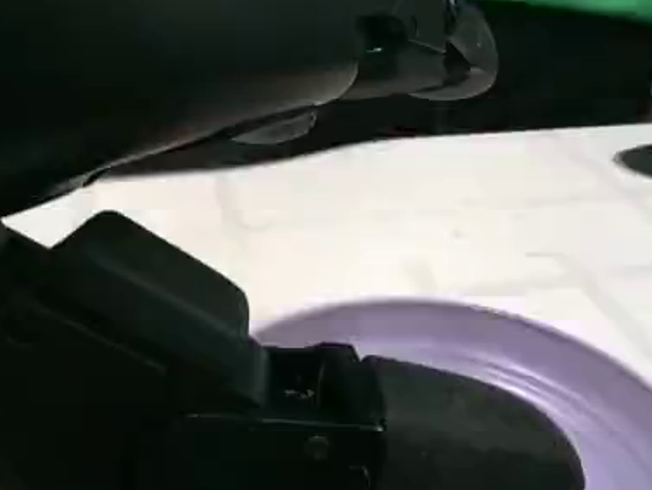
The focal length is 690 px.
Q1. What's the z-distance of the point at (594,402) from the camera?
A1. About 0.277 metres from the camera.

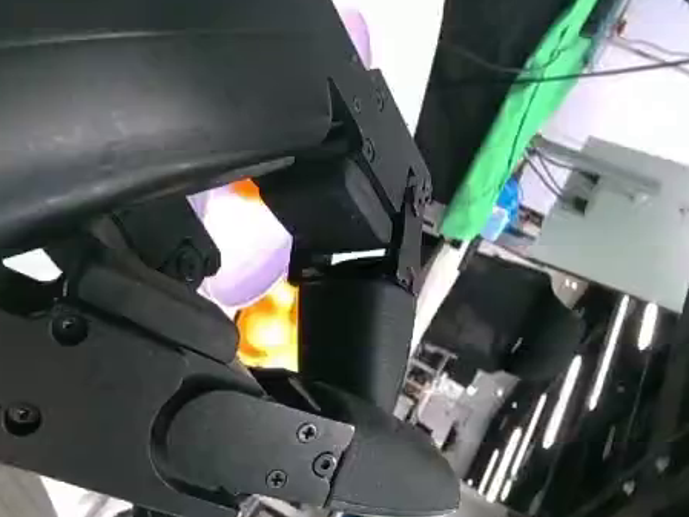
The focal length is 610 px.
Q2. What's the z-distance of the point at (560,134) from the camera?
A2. About 2.311 metres from the camera.

